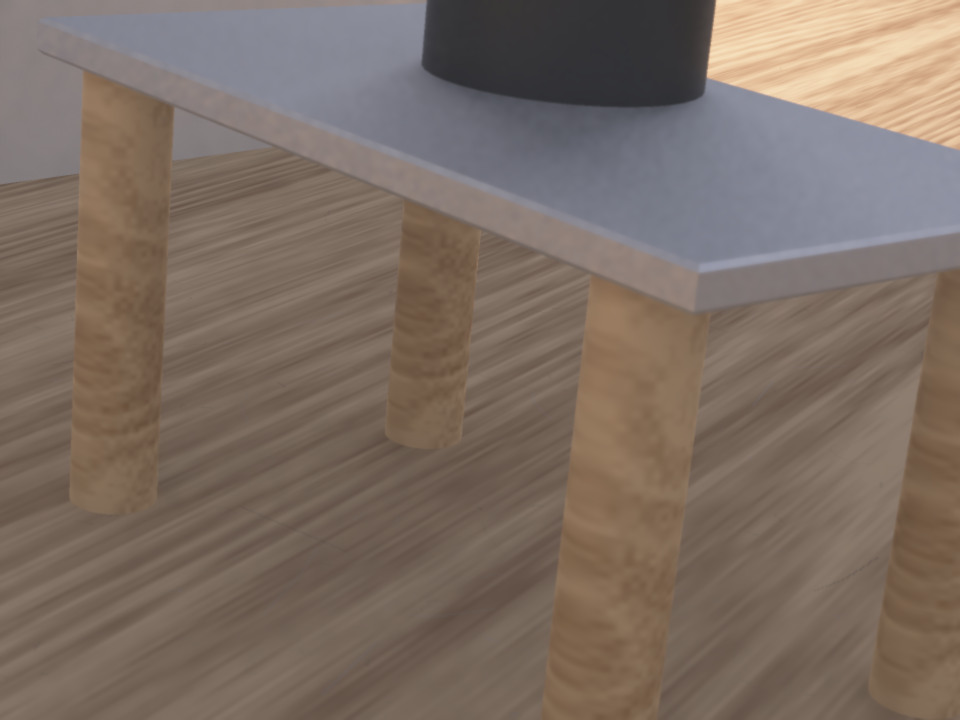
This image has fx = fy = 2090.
- Does the spot at pixel (720, 67) fall at a range of less than 140 centimeters from the camera?
1: Yes
2: No
- 1
- what's the real distance the spot at pixel (730, 108) to the spot at pixel (545, 121)
1: 5 centimeters
2: 2 centimeters
3: 3 centimeters
- 1
- What's the range from the camera to the spot at pixel (445, 8)?
1: 25 centimeters
2: 42 centimeters
- 2
- Which is closer to the camera if you compare the spot at pixel (492, 577) and the spot at pixel (933, 390)?
1: the spot at pixel (492, 577)
2: the spot at pixel (933, 390)
- 2
- Could you estimate how far the spot at pixel (934, 683) is from the camera?
1: 85 centimeters
2: 178 centimeters
3: 371 centimeters
4: 41 centimeters
- 4
- What distance is the spot at pixel (730, 108) from the camera at?
1: 188 centimeters
2: 42 centimeters
3: 20 centimeters
4: 89 centimeters
- 2
- What's the depth of the spot at pixel (545, 121) in this frame?
1: 102 centimeters
2: 163 centimeters
3: 40 centimeters
4: 63 centimeters
- 3
